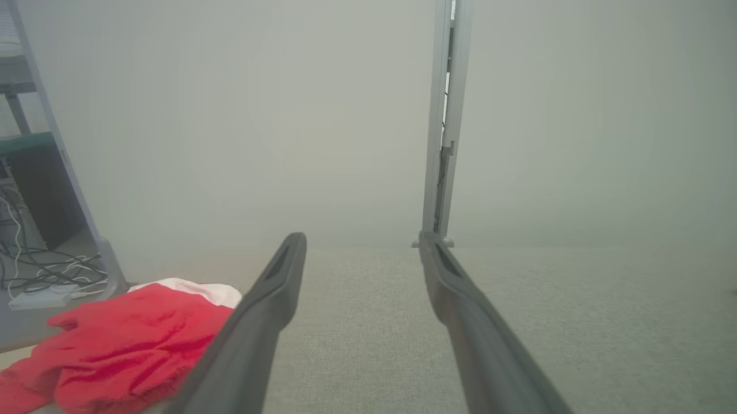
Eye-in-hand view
Identify whichever of the spot at [536, 252] and the spot at [538, 175] lies farther from the camera. Reply in plain English.
Answer: The spot at [538, 175] is the farther one.
Please estimate how far the spot at [439, 52] lies from the spot at [538, 175]. Answer in centimetres. Reply in plain English.
Answer: ~38.2 centimeters
Depth reading at the spot at [580, 126]? Answer in centimetres. Reply in plain English.
Answer: Looks like 64.2 centimeters.
Farther one, the spot at [540, 186] or the spot at [174, 372]? Reply in plain English.
Answer: My answer is the spot at [540, 186].
Depth estimate for the spot at [376, 103], please. Answer in centimetres. Reply in plain English.
Answer: Somewhere near 63.9 centimeters.
Looking at this photo, what's the depth of the spot at [439, 52]? Answer in centimetres. Reply in plain English.
Answer: I'd estimate 59.6 centimeters.
